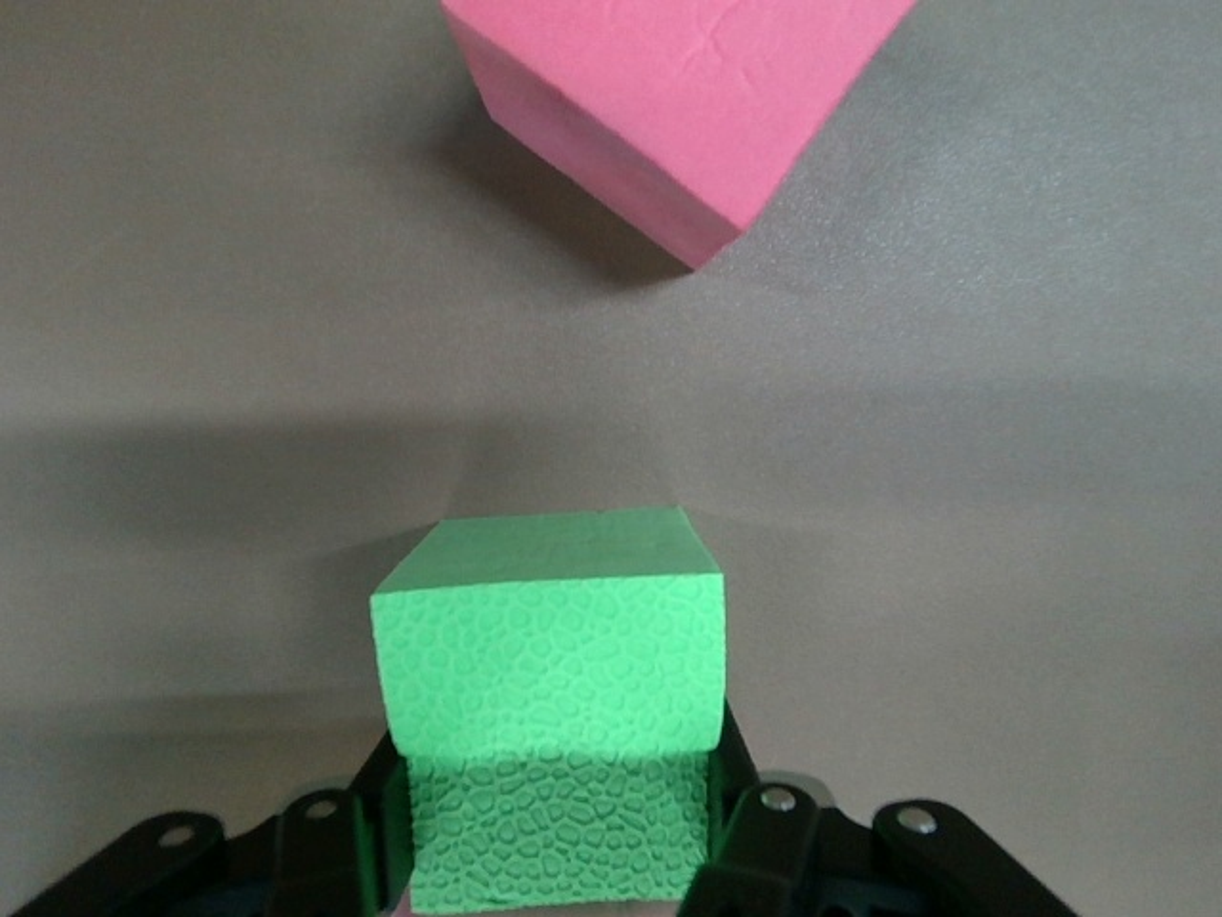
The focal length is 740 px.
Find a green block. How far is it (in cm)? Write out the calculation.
Pixel: (537, 635)
Endpoints: (377, 649), (724, 628)
Size in pixels = sqrt((724 - 377)^2 + (649 - 628)^2) = 348 px
Actual size ≈ 6.0 cm
Depth = focal length * actual size / size in pixels = 740 * 6.0 / 348 = 12.8 cm
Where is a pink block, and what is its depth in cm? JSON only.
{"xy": [676, 106], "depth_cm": 11.2}
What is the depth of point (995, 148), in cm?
17.1
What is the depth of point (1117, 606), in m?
0.190
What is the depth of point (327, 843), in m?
0.103
